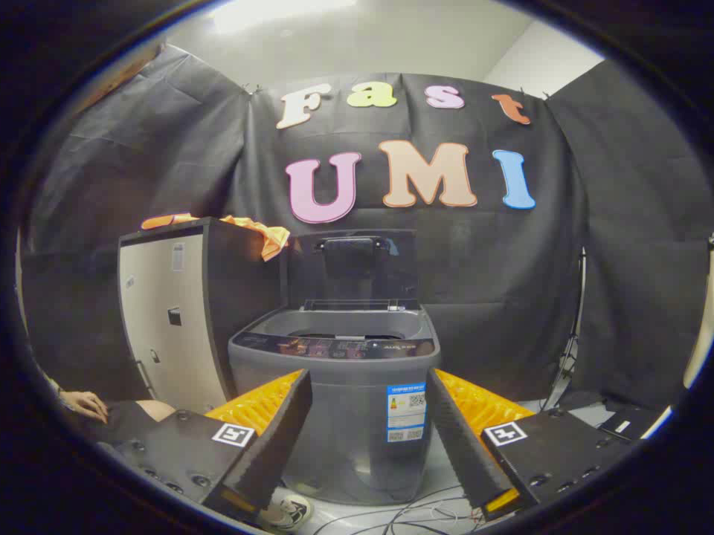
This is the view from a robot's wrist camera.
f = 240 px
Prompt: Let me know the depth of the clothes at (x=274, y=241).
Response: approximately 56.0 cm

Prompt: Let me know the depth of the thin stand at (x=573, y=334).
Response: approximately 75.5 cm

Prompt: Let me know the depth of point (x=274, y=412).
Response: approximately 8.8 cm

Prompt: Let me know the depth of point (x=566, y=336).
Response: approximately 74.1 cm

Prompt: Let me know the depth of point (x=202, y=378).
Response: approximately 36.0 cm

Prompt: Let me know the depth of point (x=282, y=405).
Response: approximately 9.5 cm

